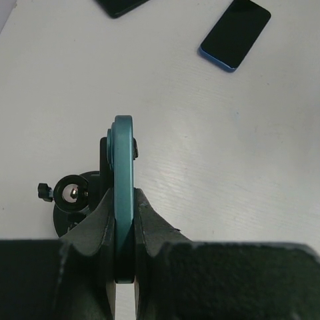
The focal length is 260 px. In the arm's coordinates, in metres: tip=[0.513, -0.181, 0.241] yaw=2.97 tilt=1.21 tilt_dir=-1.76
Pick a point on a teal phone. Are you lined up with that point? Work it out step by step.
Teal phone: pixel (124, 166)
Spot straight below the gripper: (126, 194)
Error right in the image ≈ -0.002 m
Error up in the image ≈ 0.002 m
Image right, in the arm's axes = (cos(yaw), sin(yaw)) = (cos(2.97), sin(2.97)) = (-0.985, 0.171)
Image up, in the arm's axes = (-sin(yaw), cos(yaw)) = (-0.171, -0.985)
Move = error right × image right + error up × image up = -0.002 × (-0.985, 0.171) + 0.002 × (-0.171, -0.985) = (0.002, -0.002) m
New position = tip + move = (0.513, -0.181) + (0.002, -0.002) = (0.515, -0.183) m
Distance to move = √(0.002² + (-0.002)²) = 0.003 m
Lined up (within 0.02 m)? 0.003 < 0.02, so yes
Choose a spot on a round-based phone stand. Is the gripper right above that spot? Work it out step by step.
Round-based phone stand: pixel (74, 194)
Spot straight below the gripper: (126, 194)
Error right in the image ≈ -0.036 m
Error up in the image ≈ 0.007 m
Image right, in the arm's axes = (cos(yaw), sin(yaw)) = (cos(2.97), sin(2.97)) = (-0.985, 0.171)
Image up, in the arm's axes = (-sin(yaw), cos(yaw)) = (-0.171, -0.985)
Move = error right × image right + error up × image up = -0.036 × (-0.985, 0.171) + 0.007 × (-0.171, -0.985) = (0.034, -0.013) m
New position = tip + move = (0.513, -0.181) + (0.034, -0.013) = (0.547, -0.194) m
Distance to move = √(0.034² + (-0.013)²) = 0.036 m
Lined up (within 0.02 m)? 0.036 ≥ 0.02, so no
